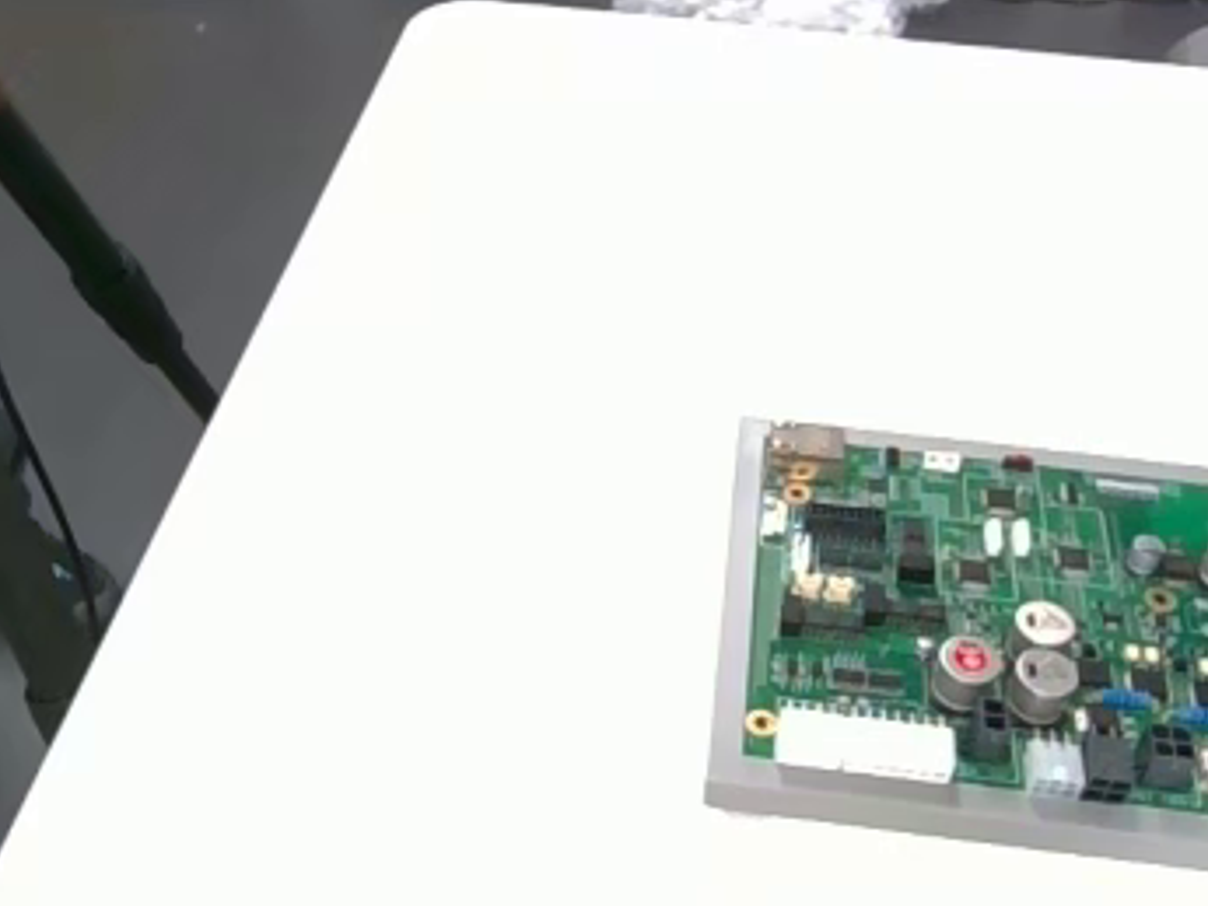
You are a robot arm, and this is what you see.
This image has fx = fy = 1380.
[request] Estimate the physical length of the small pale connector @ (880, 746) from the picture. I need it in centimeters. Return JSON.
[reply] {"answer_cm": 5.1}
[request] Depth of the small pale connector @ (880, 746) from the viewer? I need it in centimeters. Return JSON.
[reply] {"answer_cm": 40.8}
